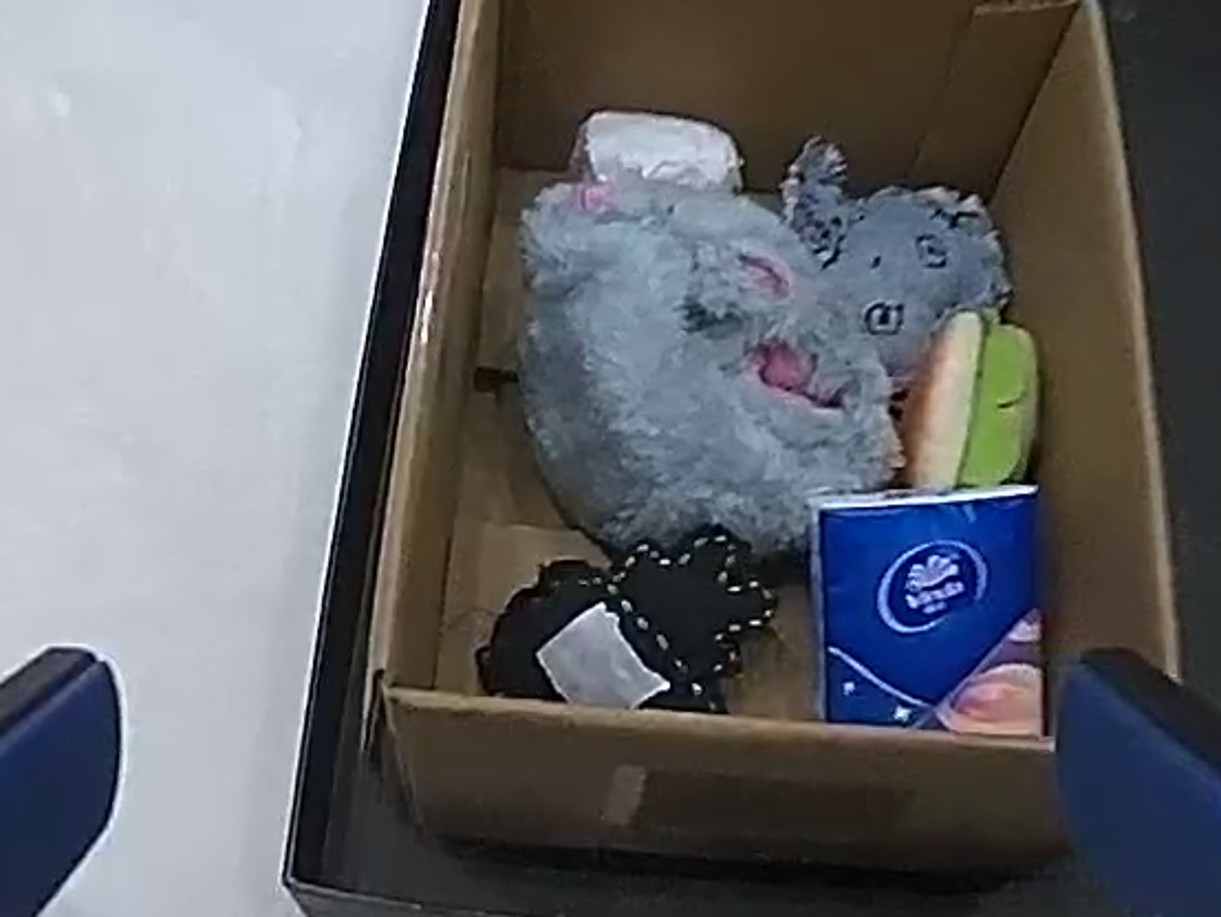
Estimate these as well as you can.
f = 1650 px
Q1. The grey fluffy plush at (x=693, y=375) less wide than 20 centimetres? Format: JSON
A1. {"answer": true}

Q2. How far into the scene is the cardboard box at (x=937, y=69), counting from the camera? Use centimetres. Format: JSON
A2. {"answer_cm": 39.5}

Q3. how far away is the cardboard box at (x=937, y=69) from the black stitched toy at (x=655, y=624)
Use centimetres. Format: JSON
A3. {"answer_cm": 15.4}

